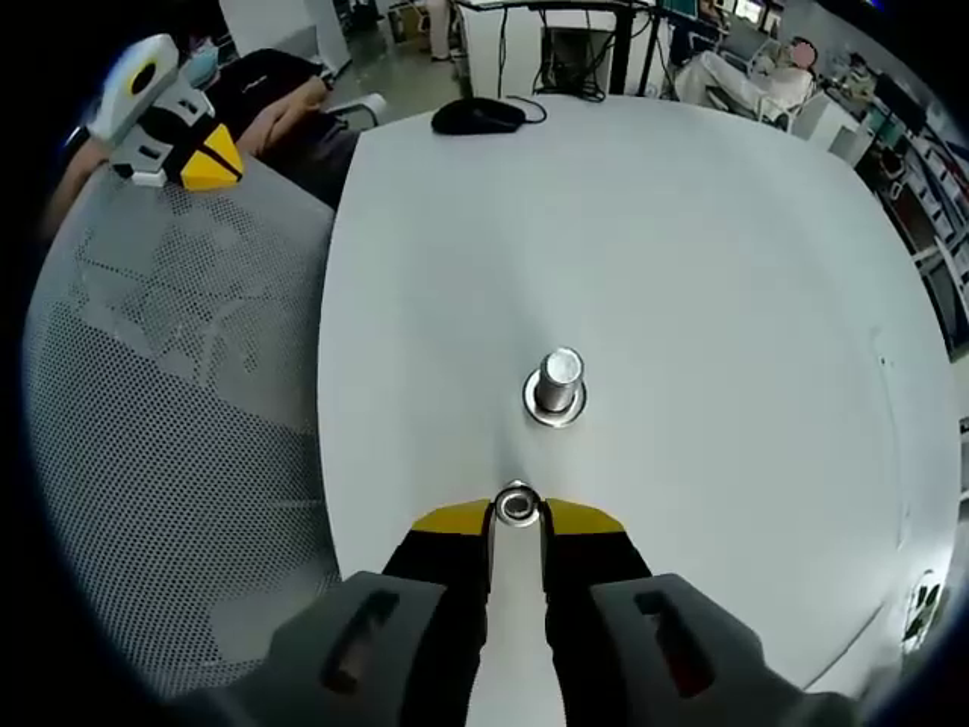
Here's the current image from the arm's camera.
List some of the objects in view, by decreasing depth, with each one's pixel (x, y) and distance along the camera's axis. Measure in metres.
1. white chair: [374, 106]; 0.678 m
2. black computer mouse: [474, 115]; 0.290 m
3. silver metal bolt: [554, 394]; 0.151 m

